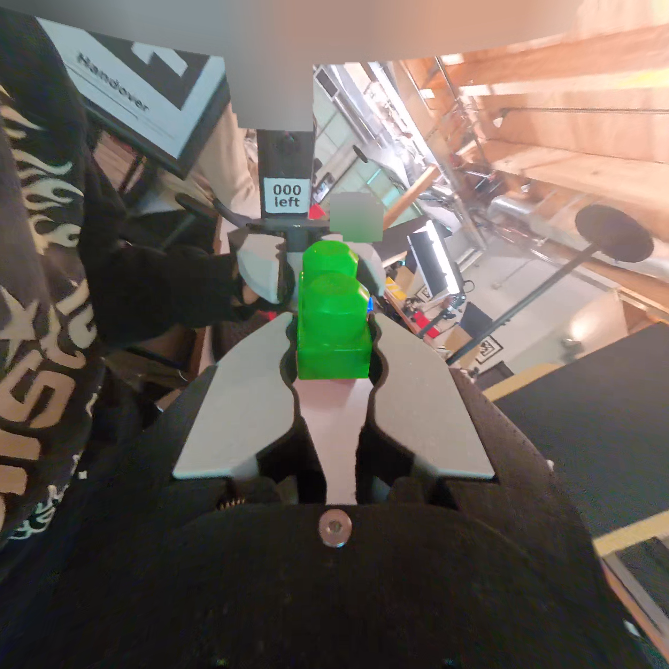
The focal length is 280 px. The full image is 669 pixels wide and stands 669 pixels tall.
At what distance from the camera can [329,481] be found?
1.279 feet

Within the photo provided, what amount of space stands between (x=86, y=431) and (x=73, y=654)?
0.226m

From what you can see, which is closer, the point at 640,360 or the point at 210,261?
the point at 210,261

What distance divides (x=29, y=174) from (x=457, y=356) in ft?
6.358

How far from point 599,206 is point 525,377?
1.411 meters

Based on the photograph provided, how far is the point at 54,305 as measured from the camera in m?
0.238

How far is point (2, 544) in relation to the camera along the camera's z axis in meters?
0.147

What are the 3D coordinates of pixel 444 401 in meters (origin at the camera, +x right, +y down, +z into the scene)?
(0.032, 0.019, 0.081)

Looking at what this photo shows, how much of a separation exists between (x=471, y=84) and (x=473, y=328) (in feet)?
11.041

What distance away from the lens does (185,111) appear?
444 mm

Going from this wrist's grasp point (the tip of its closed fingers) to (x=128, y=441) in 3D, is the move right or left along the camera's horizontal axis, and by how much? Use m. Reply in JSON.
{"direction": "left", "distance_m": 0.195}

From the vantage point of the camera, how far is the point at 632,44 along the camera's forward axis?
6.969 feet

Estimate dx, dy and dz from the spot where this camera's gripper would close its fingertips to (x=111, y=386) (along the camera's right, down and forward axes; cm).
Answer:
(-22.4, 6.1, 13.8)

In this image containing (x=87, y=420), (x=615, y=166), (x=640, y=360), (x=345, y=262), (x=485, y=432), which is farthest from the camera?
(x=615, y=166)

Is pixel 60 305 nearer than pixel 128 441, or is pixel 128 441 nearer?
pixel 60 305

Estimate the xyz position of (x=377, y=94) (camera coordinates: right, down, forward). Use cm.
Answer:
(71.6, -402.8, 470.6)

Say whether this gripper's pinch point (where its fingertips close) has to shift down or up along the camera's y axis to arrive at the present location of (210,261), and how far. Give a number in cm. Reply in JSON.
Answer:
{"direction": "up", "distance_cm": 7.3}

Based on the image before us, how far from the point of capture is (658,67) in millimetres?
1900

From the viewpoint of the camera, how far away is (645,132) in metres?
2.669

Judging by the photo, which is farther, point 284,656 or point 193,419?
point 193,419

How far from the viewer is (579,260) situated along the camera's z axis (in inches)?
62.10

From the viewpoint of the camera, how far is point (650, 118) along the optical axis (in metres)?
2.551

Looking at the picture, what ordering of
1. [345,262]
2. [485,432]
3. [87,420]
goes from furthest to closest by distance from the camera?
[87,420]
[345,262]
[485,432]

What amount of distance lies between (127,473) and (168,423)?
1.4 cm

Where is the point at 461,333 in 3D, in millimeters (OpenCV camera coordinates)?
(1056, -7, 2327)

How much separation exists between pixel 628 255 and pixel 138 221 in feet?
7.575

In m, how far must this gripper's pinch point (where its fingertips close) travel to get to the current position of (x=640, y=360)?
0.797
